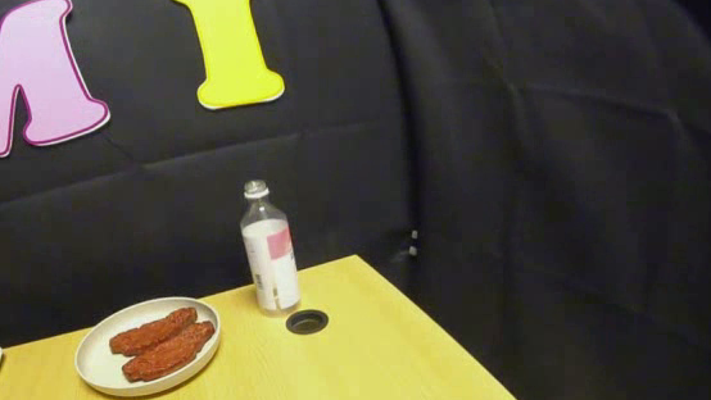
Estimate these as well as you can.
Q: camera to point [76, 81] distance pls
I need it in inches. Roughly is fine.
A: 21 in, roughly.
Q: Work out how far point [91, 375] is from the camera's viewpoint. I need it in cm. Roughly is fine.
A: About 38 cm.
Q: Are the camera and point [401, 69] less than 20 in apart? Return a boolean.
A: False
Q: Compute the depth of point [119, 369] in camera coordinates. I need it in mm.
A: 406 mm, roughly.
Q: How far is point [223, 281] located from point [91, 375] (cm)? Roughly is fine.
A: About 37 cm apart.
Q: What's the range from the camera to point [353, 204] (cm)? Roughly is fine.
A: It's roughly 86 cm from the lens.
